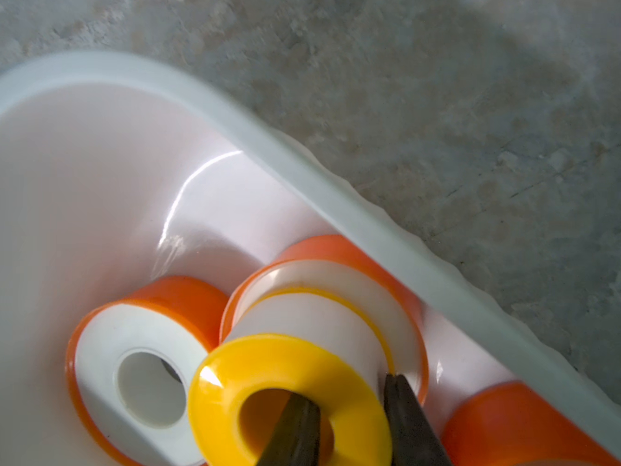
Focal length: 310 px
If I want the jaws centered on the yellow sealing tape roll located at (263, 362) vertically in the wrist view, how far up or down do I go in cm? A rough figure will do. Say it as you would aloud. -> three centimetres up
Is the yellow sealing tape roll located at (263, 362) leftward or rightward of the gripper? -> left
